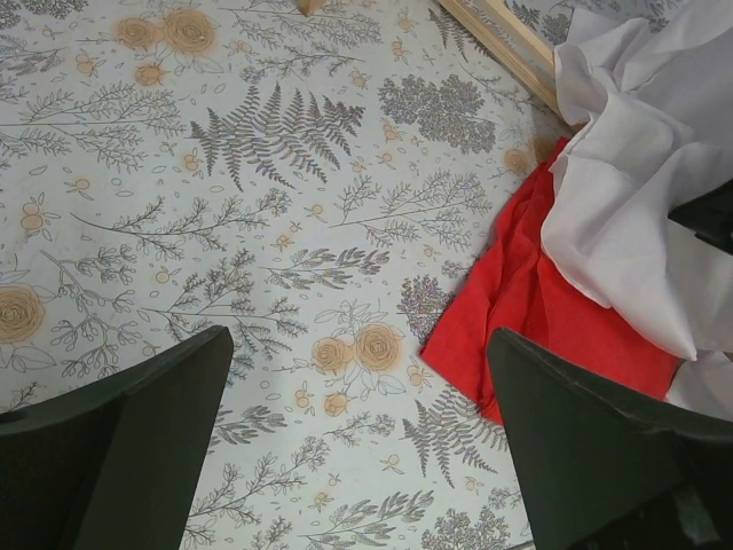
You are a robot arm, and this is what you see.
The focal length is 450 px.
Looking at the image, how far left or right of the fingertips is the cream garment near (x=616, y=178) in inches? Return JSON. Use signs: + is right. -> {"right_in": 9.6}
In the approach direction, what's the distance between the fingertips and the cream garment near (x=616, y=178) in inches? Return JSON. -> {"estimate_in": 10.6}
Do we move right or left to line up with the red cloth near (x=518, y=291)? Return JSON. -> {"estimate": "right"}
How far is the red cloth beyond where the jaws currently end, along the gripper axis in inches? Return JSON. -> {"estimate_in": 6.8}
